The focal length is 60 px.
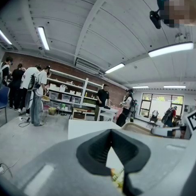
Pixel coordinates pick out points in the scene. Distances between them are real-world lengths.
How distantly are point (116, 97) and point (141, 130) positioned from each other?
4.778 m

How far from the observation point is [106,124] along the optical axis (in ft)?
2.489

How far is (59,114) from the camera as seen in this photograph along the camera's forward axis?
2.588 m

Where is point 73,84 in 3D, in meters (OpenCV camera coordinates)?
(-1.267, -0.674, 3.087)

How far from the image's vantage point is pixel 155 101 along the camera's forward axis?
3652 millimetres

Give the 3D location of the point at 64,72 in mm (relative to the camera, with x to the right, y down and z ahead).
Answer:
(-1959, -1456, 3238)

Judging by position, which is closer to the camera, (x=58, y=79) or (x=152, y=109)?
(x=58, y=79)

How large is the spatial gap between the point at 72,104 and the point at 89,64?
2161 mm

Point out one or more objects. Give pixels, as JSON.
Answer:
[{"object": "yellow-green scrap", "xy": [117, 174]}]

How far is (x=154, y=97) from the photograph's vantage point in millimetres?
3754

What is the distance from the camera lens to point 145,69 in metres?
2.164

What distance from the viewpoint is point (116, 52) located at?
6.259 ft

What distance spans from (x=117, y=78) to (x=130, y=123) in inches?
172.57

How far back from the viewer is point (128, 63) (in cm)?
209.6

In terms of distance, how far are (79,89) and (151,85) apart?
4.879m

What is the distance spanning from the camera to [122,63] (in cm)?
198.7

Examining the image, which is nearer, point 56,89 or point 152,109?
point 56,89

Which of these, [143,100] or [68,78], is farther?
[143,100]
